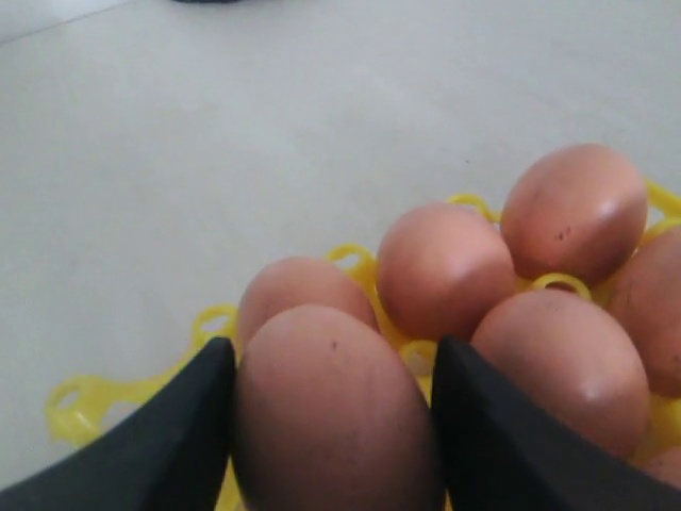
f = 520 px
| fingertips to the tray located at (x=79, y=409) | 89 mm |
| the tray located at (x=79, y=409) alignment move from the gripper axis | 77 mm to the left / 33 mm down |
